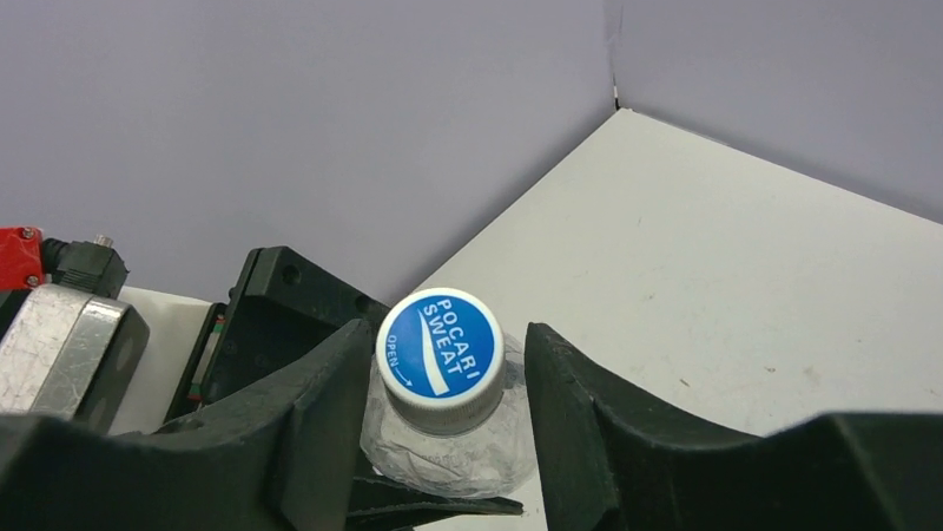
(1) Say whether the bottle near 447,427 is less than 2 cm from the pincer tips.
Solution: no
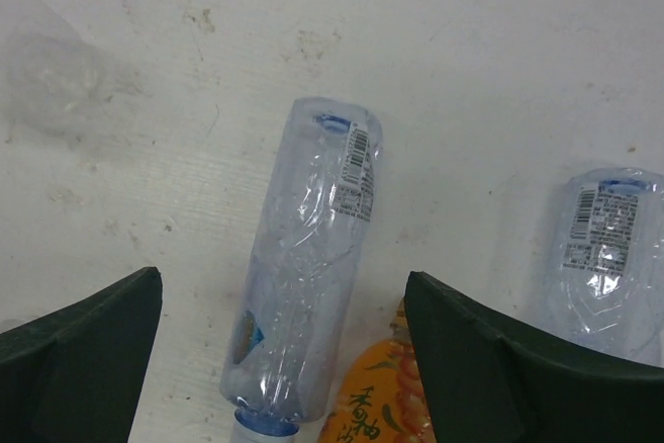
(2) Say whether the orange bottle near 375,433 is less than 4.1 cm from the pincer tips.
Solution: no
